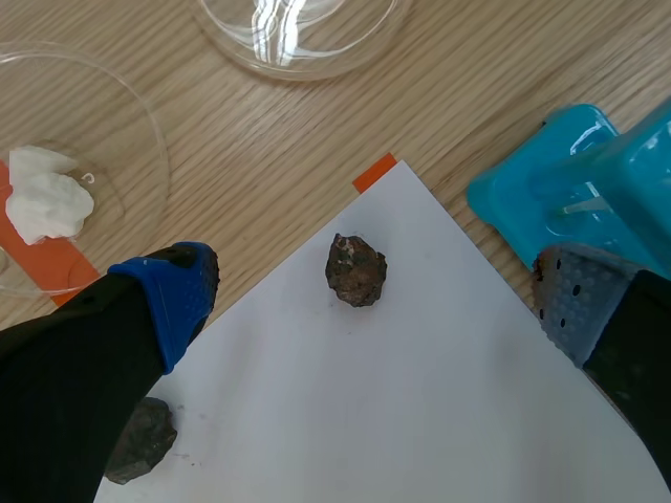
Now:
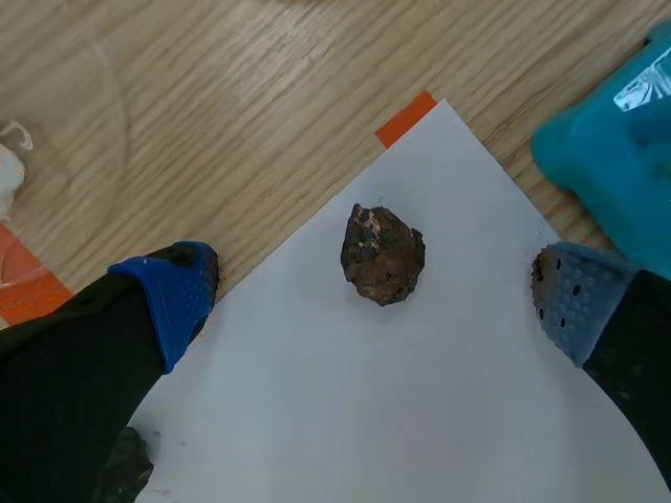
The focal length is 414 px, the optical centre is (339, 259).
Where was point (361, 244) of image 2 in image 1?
[339, 262]
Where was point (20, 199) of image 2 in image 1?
[86, 224]
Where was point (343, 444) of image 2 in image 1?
[325, 417]
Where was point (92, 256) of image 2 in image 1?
hidden
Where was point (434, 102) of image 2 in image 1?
[395, 161]
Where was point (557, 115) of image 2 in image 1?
[484, 172]
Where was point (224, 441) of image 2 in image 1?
[233, 414]
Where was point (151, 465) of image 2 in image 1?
[176, 432]
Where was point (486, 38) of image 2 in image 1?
[434, 116]
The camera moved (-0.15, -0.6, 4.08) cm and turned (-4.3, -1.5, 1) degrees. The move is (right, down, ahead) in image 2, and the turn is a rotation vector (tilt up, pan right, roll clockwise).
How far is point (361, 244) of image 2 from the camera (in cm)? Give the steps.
Match in image 1: (339, 262)
Lens distortion: small
With the camera's turn undone = (339, 262) rotated by (4.3, 1.5, -1) degrees = (350, 231)
Shift in y = 231 − 244 = -13 px
Pixels from centre = 231 − 259 = -28 px
Depth = (focal length × move down − pixels from centre × move ahead) ÷ shift = (414 × (-0.6) − (-28) × 4.08) ÷ (-13) = (-248.4 − (-114.24)) ÷ (-13) = -134.16 ÷ (-13) = 10.3 cm
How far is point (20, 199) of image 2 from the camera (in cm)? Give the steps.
Match in image 1: (86, 224)
Lens distortion: small
With the camera's turn undone = (86, 224) rotated by (4.3, 1.5, -1) degrees = (98, 198)
Shift in x = 98 − 20 = 78 px
Pixels from centre = 98 − 339 = -241 px
Depth = (focal length × move right − pixels from centre × move ahead) ÷ shift = (414 × (-0.15) − (-241) × 4.08) ÷ 78 = (-62.1 − (-983.28)) ÷ 78 = 921.18 ÷ 78 = 11.8 cm
